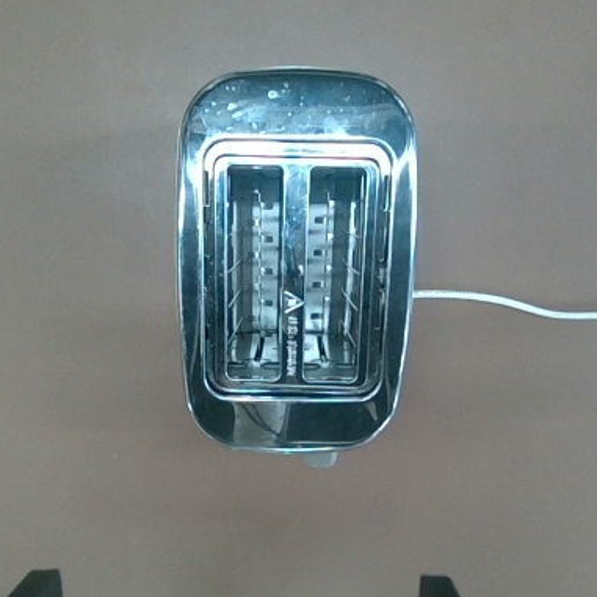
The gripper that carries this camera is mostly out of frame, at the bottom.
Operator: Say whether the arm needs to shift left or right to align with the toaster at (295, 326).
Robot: Right, that's it.
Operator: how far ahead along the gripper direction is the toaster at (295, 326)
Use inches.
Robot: The toaster at (295, 326): 9.7 in.
